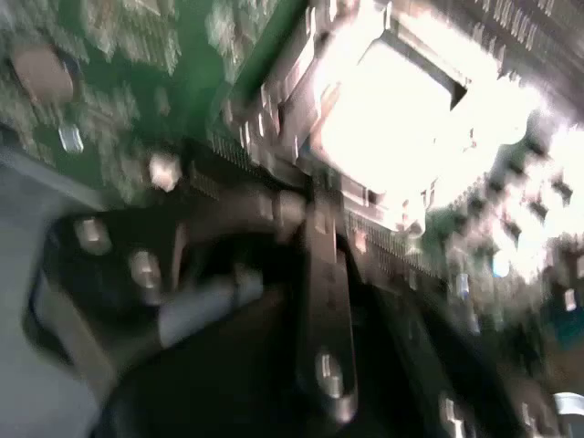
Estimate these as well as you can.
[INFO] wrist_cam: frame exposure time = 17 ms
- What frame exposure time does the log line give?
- The log line gives a frame exposure time of 17 ms.
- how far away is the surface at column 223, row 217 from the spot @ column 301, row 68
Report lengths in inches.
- 2.4 inches
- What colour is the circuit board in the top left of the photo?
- Green
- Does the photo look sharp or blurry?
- Blurry
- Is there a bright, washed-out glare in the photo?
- Yes, there is a bright, washed-out glare.
